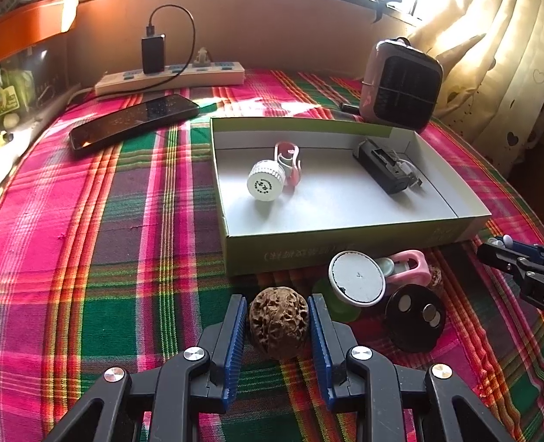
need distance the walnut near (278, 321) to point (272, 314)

0.4 centimetres

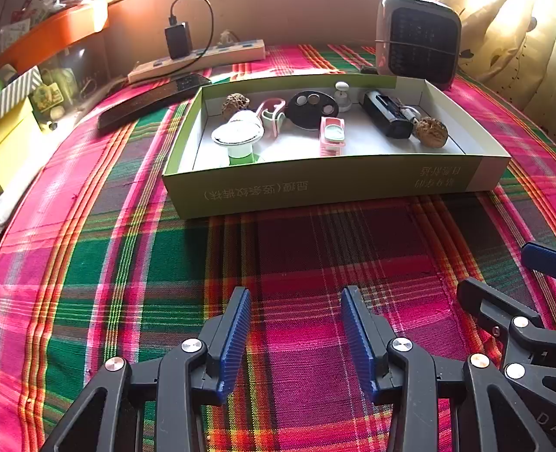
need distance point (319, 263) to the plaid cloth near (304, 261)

0.8 centimetres

